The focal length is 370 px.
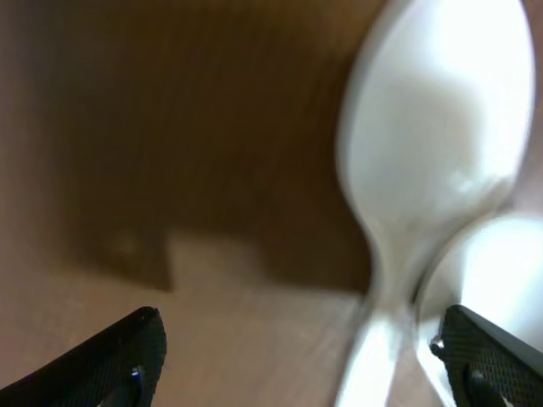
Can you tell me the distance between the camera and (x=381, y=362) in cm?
10.4

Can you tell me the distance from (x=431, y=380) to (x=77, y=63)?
0.422 ft

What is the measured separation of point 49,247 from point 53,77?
5.1 centimetres

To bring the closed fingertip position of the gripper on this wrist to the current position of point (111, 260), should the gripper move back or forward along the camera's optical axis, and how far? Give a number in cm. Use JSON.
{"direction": "forward", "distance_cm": 1.8}

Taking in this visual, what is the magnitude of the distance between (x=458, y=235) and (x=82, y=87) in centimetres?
10.2

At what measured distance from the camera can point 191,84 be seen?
90 mm

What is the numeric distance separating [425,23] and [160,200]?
0.08m

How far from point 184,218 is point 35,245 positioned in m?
0.05

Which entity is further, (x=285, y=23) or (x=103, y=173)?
(x=103, y=173)

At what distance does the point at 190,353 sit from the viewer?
0.12 meters

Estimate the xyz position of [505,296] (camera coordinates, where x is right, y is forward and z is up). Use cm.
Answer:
(5.9, 8.9, -2.4)

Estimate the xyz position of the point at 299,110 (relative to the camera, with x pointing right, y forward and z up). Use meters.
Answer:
(0.007, 0.087, 0.022)

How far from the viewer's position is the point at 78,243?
0.11 meters

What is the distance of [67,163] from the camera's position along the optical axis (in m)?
0.10

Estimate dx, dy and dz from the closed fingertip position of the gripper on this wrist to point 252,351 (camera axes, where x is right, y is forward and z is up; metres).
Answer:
(-0.012, 0.018, -0.011)

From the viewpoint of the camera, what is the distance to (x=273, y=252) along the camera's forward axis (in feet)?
0.33

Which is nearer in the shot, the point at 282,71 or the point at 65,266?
the point at 282,71

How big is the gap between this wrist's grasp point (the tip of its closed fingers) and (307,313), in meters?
0.01

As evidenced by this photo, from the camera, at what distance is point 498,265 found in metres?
0.09

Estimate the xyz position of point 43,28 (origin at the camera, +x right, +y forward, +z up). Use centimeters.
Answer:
(-5.6, 9.4, 4.3)

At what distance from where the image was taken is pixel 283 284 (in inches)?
4.05

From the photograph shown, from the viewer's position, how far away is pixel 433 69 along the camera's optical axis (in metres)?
0.08

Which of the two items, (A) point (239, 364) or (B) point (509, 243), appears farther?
(A) point (239, 364)

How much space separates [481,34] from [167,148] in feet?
0.25

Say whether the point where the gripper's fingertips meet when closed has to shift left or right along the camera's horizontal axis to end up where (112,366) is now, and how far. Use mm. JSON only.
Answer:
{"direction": "left", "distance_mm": 37}
